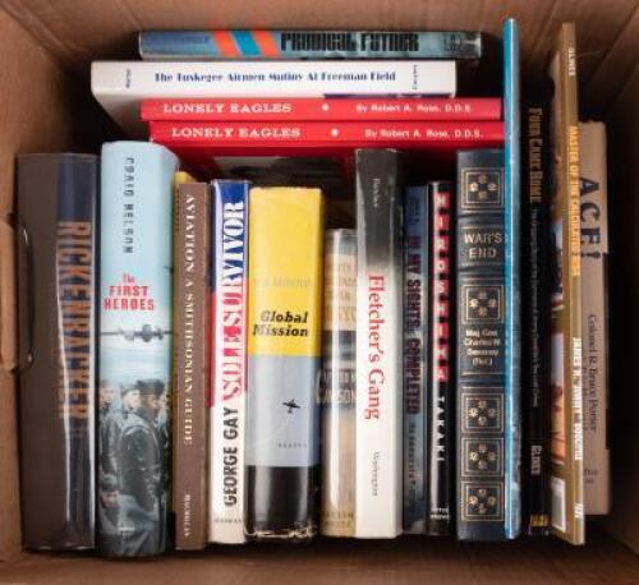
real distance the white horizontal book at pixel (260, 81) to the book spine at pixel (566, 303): 23.5 cm
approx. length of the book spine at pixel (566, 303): 29.7 cm
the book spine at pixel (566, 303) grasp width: 1.3 cm
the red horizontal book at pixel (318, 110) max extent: 22.3 cm
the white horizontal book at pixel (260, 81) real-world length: 22.6 cm
